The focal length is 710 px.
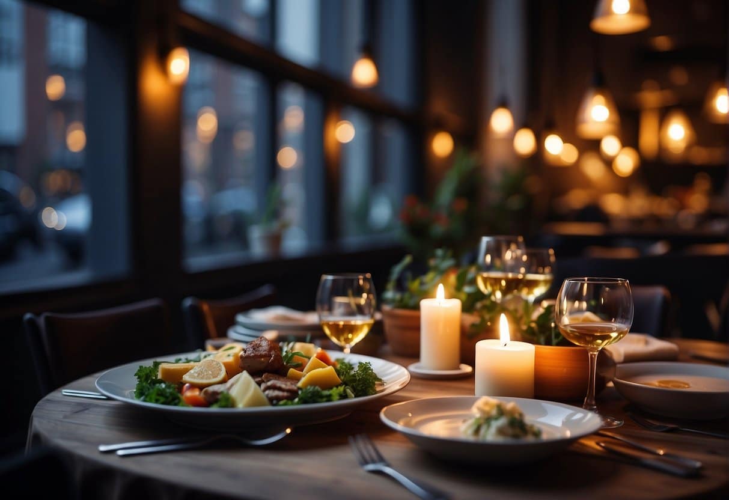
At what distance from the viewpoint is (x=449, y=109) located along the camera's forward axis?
873 centimetres

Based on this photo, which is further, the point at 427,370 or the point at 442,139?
the point at 442,139

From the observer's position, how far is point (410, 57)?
7.81m

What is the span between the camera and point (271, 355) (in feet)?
3.95

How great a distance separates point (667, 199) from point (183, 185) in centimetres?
905

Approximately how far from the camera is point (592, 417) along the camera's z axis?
104cm

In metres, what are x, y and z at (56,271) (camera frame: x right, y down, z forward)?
(-1.54, 0.11, 3.54)

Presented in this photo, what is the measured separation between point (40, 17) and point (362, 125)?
3.88 meters

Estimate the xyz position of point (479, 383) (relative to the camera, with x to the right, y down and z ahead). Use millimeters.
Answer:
(202, 235, 1252)

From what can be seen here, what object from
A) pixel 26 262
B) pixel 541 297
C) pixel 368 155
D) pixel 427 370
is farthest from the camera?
pixel 368 155

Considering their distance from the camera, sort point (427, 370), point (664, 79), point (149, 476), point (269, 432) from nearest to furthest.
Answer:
1. point (149, 476)
2. point (269, 432)
3. point (427, 370)
4. point (664, 79)

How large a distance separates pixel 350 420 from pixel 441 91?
25.1 ft

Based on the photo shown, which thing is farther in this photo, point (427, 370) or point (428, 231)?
point (428, 231)

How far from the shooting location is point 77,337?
5.72 feet

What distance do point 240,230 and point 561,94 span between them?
7638 mm

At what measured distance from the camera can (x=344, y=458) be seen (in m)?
0.99

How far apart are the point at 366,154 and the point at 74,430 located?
19.8ft

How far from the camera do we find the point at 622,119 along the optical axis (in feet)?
36.4

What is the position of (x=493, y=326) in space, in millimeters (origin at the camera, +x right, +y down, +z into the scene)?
(277, 165, 1527)

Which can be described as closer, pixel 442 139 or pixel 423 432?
pixel 423 432

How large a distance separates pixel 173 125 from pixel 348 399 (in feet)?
9.56

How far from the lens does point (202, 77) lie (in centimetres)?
446

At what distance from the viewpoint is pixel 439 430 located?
105 cm
